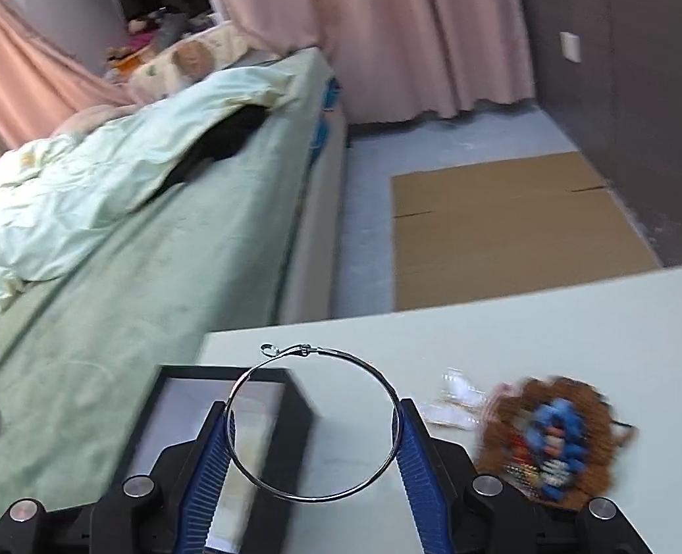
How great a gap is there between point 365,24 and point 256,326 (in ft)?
4.246

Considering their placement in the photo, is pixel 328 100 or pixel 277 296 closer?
pixel 277 296

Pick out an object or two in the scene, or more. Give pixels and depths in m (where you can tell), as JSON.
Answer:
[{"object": "black box", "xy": [294, 412], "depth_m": 0.238}, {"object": "white table", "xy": [671, 347]}, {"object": "large silver hoop", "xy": [379, 376]}]

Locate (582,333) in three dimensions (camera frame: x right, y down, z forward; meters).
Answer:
(0.177, 0.038, 0.255)

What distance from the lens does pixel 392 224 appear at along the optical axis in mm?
1185

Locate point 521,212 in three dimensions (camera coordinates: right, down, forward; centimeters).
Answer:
(51.0, -18.9, 105.9)

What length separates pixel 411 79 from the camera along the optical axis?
146.7 cm

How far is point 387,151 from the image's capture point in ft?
5.045

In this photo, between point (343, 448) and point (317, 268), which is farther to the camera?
point (317, 268)

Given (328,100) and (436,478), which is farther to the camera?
(328,100)

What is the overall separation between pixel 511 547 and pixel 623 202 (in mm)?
1222

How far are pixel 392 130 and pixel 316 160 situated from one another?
811 mm

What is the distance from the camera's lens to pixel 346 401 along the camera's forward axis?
0.278 metres

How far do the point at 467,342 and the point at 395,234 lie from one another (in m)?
0.881

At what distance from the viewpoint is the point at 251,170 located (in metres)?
0.655

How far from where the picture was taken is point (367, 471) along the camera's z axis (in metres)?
0.234

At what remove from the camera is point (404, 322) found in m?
0.314

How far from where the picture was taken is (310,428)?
0.259 metres
